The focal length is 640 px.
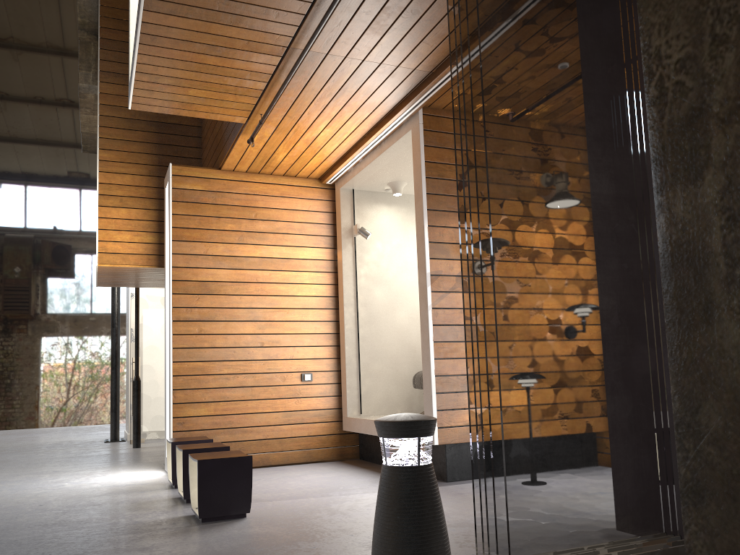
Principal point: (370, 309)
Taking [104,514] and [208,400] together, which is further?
[208,400]

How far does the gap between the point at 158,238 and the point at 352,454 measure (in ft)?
11.0

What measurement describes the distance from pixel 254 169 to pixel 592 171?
15.1 feet

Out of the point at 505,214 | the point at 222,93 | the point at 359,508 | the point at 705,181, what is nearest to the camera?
the point at 705,181

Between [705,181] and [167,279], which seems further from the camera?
[167,279]

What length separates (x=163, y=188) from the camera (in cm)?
756

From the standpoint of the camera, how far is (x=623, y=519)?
2526 millimetres

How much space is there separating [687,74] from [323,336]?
6.28 meters

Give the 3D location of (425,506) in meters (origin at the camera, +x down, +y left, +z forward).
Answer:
(0.80, -0.22, 2.59)

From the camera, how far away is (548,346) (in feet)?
8.14

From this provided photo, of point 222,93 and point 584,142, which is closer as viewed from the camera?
point 584,142

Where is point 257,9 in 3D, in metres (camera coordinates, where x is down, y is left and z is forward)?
(-1.79, 0.67, 3.82)

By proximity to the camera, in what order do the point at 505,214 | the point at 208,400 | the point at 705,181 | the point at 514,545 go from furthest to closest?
the point at 208,400 → the point at 505,214 → the point at 514,545 → the point at 705,181

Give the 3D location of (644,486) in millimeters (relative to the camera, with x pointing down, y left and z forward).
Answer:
(716, -1108, 2585)

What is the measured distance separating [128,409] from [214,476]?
281 inches

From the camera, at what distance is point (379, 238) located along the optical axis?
706 cm

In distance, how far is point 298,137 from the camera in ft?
19.2

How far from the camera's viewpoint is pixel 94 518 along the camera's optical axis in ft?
13.9

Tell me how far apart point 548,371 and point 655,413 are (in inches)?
22.2

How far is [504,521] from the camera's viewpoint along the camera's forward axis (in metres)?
2.40

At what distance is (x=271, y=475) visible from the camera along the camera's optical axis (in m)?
5.94

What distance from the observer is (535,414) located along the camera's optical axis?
2420mm

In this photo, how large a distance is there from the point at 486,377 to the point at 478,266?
0.44m
